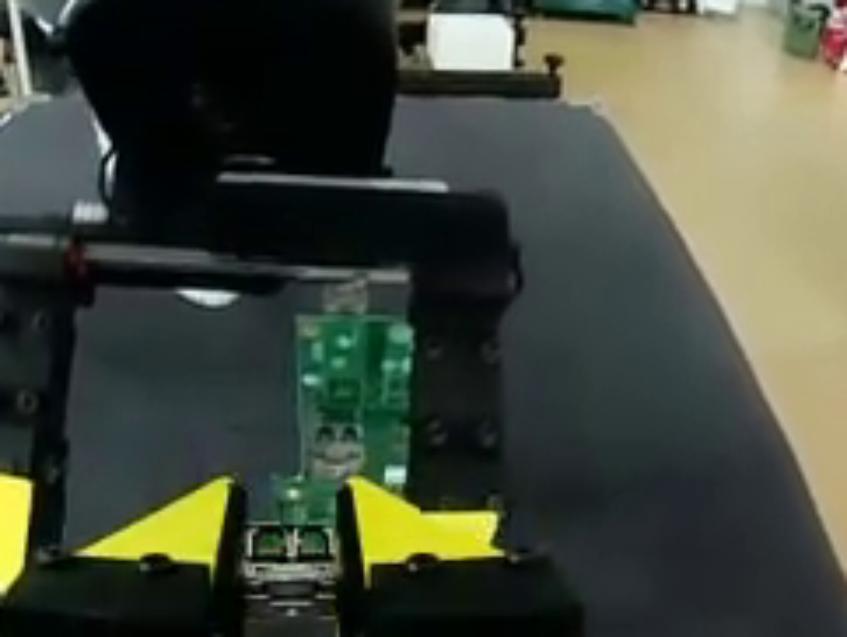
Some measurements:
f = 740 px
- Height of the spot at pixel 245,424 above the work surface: 0 mm
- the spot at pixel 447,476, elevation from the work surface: 183 mm
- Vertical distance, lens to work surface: 311 mm
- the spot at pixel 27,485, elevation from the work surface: 181 mm
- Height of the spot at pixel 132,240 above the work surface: 214 mm
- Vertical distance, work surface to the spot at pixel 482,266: 213 mm
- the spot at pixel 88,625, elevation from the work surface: 236 mm
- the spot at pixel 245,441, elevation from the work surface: 0 mm
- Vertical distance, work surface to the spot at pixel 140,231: 216 mm
